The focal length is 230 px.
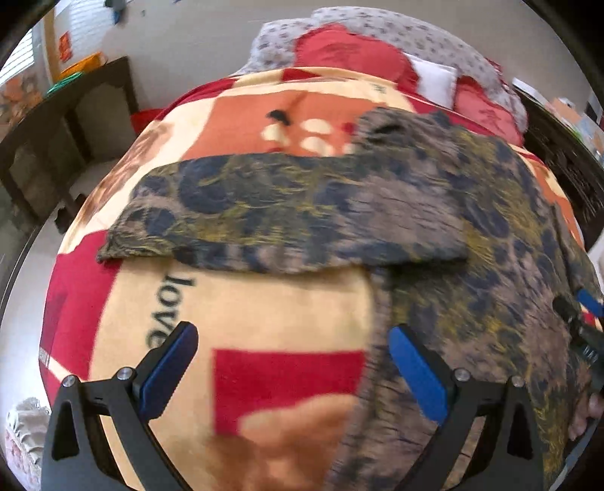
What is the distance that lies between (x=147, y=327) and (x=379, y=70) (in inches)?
30.86

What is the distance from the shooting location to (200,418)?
10.2 cm

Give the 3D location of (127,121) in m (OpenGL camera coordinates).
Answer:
(-1.134, 0.936, -1.079)

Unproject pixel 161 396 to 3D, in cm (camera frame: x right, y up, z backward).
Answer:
(-5.0, -5.3, -6.7)

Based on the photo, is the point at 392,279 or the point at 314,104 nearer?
the point at 392,279

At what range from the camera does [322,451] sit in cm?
9.8

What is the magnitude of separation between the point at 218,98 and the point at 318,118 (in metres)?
0.17

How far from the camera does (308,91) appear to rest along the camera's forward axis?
0.28 m

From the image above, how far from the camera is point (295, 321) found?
14.2 centimetres

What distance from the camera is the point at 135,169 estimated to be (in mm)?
234

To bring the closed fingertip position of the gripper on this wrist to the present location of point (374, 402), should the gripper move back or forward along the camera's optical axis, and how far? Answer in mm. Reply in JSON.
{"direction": "back", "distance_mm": 22}

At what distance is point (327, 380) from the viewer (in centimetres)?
12.3

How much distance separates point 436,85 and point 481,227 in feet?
2.35

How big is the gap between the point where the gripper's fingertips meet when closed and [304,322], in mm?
16

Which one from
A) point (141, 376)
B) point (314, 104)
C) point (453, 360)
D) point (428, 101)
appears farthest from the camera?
point (428, 101)

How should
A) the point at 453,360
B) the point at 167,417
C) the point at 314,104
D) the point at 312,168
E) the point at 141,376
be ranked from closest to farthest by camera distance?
1. the point at 141,376
2. the point at 167,417
3. the point at 453,360
4. the point at 312,168
5. the point at 314,104

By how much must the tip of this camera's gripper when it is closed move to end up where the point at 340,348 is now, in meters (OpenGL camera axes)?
(0.030, -0.022, -0.004)

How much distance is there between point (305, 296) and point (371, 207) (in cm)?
9.0

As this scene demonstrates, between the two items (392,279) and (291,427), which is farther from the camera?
(392,279)

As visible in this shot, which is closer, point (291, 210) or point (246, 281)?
point (246, 281)

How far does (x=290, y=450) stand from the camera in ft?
0.32

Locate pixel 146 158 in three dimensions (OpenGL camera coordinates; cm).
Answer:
(-19.5, 13.3, -24.3)

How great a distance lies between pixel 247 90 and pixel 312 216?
0.28 metres

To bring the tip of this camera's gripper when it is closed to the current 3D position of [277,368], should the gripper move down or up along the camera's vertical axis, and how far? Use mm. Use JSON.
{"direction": "down", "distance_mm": 30}

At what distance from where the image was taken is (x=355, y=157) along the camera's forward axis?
0.21 m

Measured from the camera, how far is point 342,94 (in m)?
0.28

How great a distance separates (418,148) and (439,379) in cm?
24.8
